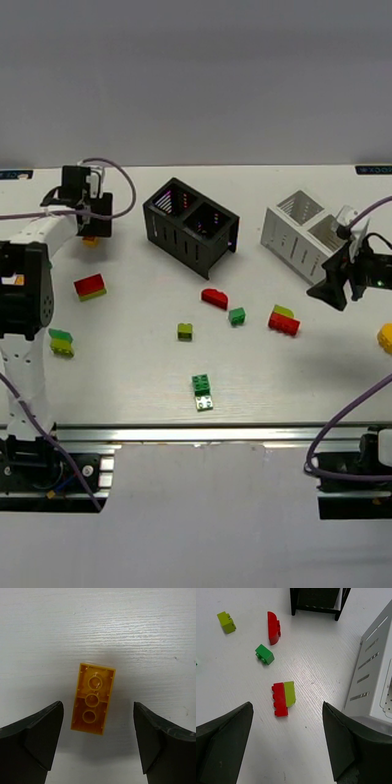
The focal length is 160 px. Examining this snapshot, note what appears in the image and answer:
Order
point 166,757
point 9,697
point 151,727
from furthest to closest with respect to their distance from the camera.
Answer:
point 9,697, point 151,727, point 166,757

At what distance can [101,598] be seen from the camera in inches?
5.97

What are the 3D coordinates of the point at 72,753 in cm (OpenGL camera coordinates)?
(-2.9, -7.9, -18.5)

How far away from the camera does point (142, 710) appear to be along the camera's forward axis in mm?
116

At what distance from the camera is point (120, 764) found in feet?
0.60

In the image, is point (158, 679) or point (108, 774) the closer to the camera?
point (158, 679)

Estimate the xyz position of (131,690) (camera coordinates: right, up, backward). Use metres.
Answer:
(0.035, -0.004, -0.165)

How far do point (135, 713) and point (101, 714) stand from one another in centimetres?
3.3

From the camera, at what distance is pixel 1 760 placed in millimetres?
62

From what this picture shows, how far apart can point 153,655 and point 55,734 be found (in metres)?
0.12

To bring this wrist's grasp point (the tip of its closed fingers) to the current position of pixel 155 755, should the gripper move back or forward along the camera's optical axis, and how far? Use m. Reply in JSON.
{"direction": "back", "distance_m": 0.067}

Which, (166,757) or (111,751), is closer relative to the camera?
(166,757)

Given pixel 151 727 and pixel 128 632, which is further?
pixel 128 632

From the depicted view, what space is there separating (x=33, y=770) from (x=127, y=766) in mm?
126

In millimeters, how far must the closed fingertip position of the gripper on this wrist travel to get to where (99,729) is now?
23

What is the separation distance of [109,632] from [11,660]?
4.18 inches

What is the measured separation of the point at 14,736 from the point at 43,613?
0.424 ft

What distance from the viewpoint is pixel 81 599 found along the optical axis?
0.504 feet

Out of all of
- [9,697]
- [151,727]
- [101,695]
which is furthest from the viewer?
[9,697]

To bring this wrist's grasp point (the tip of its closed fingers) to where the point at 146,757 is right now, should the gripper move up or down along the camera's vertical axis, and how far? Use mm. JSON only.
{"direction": "down", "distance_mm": 27}

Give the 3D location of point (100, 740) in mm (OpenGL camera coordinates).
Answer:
(3, -61, -178)

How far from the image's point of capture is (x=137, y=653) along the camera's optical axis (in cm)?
15.8

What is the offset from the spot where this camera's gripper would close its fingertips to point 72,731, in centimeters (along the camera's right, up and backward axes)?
(-2.8, -3.2, -3.0)

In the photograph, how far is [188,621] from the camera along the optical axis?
14.8 centimetres

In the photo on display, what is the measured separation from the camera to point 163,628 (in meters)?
0.15

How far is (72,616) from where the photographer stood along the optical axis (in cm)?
15.7
